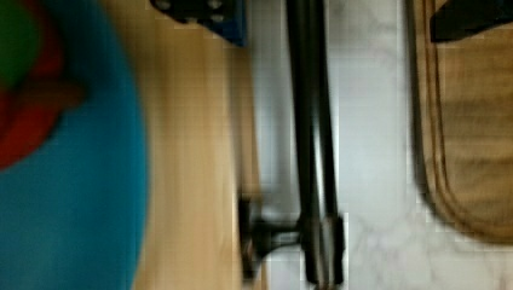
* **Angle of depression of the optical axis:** 85 degrees
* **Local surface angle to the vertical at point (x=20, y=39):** 7 degrees
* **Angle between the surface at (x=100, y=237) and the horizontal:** 24 degrees
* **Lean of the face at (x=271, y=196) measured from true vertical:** 90 degrees
